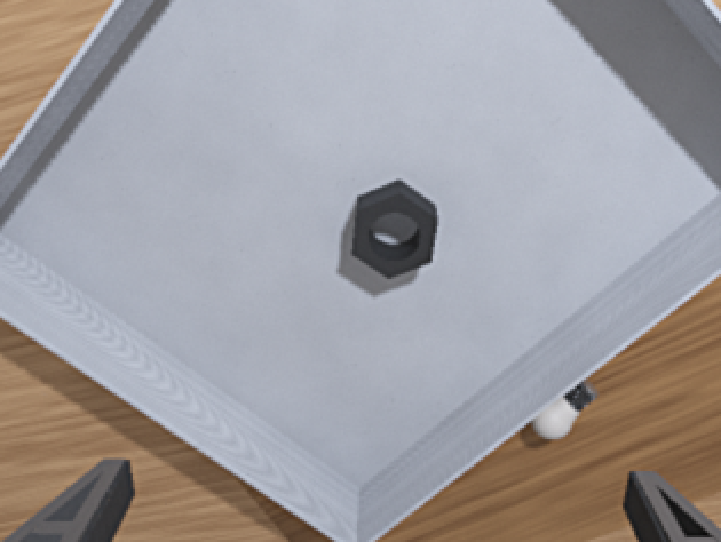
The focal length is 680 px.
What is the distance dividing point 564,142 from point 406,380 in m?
0.15

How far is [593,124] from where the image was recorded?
1.026ft

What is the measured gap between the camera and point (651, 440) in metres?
0.40

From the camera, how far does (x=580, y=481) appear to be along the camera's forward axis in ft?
1.35

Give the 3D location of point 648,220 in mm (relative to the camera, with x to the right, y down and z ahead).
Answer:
(142, -25, 332)

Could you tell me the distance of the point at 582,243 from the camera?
1.112 ft

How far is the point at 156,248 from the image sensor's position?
348mm

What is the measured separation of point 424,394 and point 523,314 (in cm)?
7.2

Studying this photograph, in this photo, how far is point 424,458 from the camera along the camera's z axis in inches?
14.91

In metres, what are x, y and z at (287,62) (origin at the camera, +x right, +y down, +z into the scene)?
(-0.033, -0.093, 0.305)

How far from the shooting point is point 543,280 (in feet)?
1.14

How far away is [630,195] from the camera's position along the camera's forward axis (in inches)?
12.88

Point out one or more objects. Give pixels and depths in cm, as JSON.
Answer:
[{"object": "bin", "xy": [349, 83], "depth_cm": 30.8}, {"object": "bulb", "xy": [564, 410], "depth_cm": 36.6}, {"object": "nut", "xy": [397, 252], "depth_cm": 33.2}]
